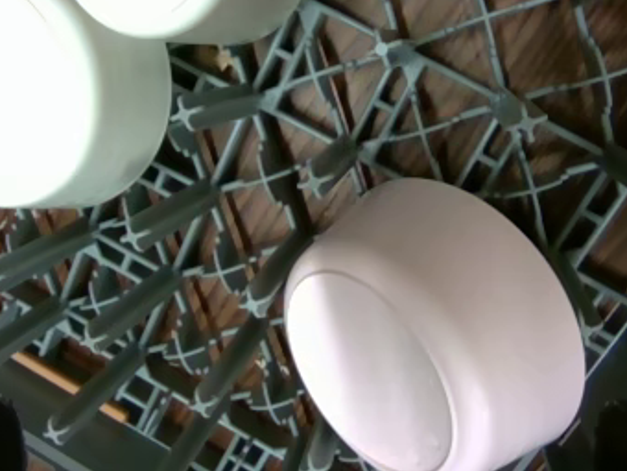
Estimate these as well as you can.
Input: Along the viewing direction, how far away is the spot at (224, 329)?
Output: 33.8cm
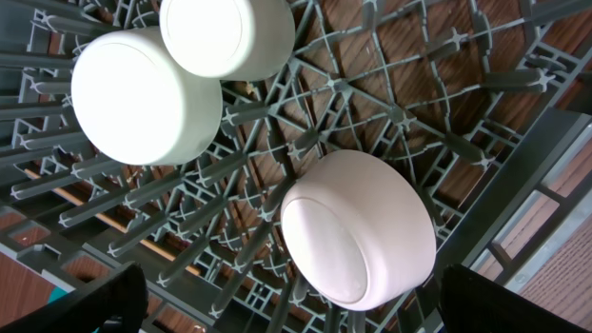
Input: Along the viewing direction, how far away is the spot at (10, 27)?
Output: 29.3cm
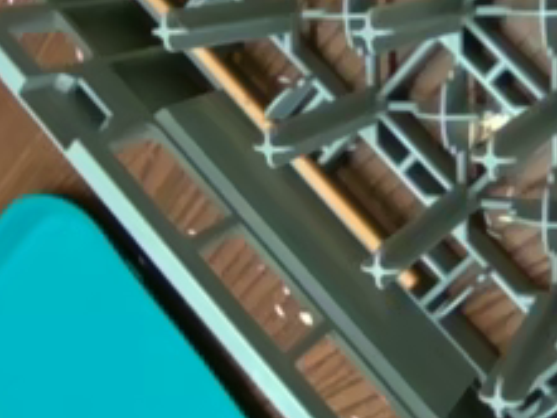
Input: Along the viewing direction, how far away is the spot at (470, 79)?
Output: 30.4cm
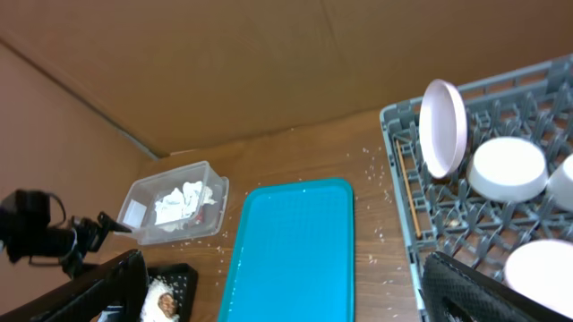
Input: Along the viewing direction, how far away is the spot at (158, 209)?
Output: 93.5cm
